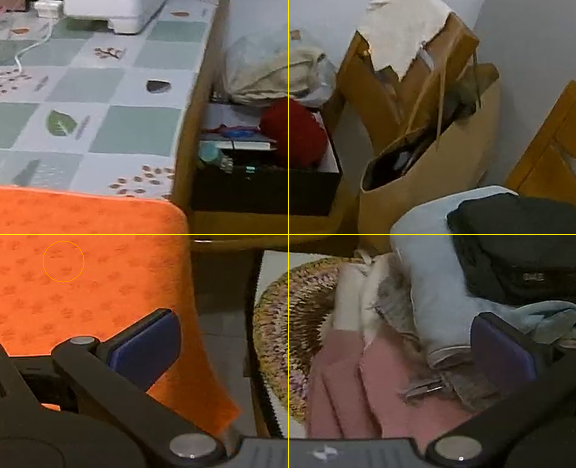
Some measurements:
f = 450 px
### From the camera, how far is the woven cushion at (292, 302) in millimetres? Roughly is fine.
774 mm

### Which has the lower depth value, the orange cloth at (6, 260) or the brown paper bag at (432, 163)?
the orange cloth

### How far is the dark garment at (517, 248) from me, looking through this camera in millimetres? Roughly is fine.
513 mm

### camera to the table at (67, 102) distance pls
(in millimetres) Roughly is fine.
532 mm

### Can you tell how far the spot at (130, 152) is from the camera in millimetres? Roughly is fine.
480 mm

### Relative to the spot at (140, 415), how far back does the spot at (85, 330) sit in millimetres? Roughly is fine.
254 mm

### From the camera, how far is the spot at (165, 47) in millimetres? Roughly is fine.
676 mm

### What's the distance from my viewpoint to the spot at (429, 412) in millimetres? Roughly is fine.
548 mm

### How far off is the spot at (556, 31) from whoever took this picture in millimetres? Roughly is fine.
733 mm

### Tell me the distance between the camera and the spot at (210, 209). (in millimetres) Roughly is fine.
906 mm

